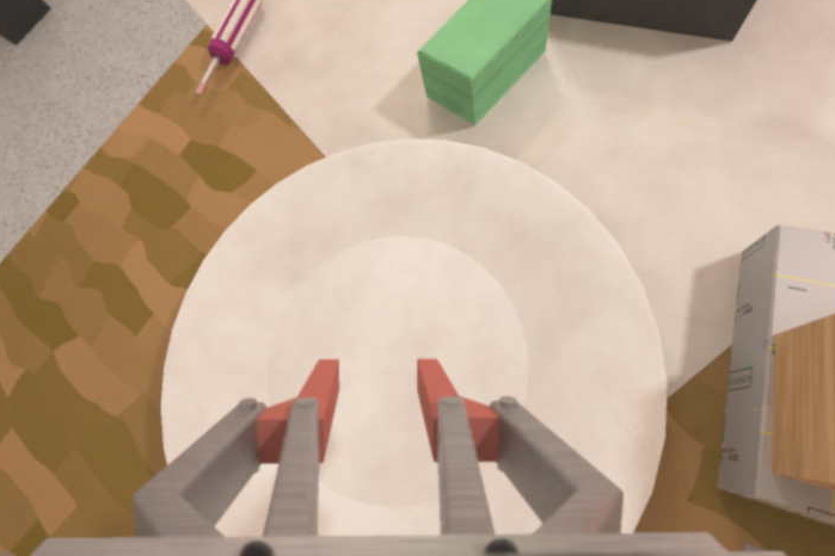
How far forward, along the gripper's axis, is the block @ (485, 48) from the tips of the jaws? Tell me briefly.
3.8 inches ahead.
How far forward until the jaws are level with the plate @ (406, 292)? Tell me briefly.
Around 3.2 inches to go.
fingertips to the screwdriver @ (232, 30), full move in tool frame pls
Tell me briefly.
Looks like 4.4 inches left, 7.9 inches up and 8.0 inches forward.
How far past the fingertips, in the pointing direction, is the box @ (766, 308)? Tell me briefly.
I'd say 0.6 inches.
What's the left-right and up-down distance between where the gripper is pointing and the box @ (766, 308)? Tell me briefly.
6.1 inches right and 0.8 inches up, roughly.
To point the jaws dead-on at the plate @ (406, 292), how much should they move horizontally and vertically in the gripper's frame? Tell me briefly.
I'd say 0.6 inches right and 0.6 inches up.
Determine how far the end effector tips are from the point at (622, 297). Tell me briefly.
4.6 inches away.
